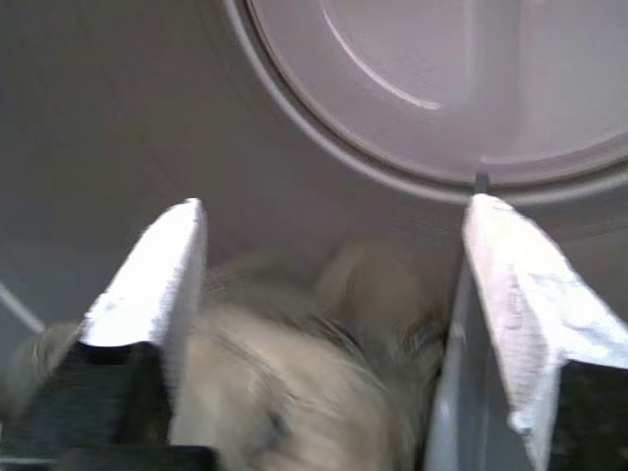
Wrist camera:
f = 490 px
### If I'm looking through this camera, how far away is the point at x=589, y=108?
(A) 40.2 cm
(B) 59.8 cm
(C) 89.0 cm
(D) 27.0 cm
B

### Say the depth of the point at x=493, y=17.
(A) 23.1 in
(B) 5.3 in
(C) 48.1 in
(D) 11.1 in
A

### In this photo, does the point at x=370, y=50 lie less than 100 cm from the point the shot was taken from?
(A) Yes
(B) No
A

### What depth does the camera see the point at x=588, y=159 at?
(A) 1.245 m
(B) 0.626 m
B

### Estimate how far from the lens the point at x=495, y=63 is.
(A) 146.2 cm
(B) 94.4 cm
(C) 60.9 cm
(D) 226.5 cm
C

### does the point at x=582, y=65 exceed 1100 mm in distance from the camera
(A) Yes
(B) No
B

